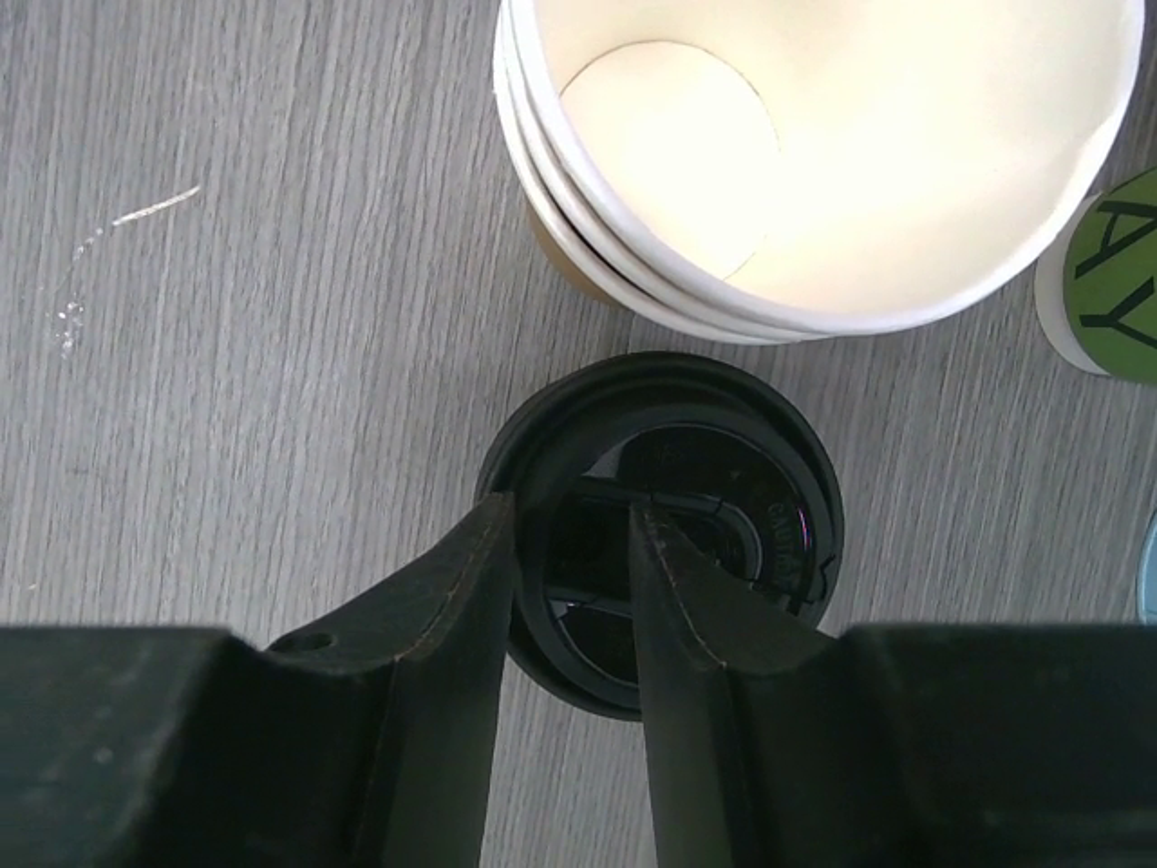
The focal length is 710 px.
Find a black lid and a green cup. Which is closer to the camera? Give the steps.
Black lid: pixel (680, 433), depth ≈ 15.1 cm
Green cup: pixel (1098, 272), depth ≈ 20.1 cm
Depths: 15.1 < 20.1
Closer to the camera: black lid
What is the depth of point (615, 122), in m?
0.166
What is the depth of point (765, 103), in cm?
17.2
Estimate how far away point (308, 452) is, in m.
0.197
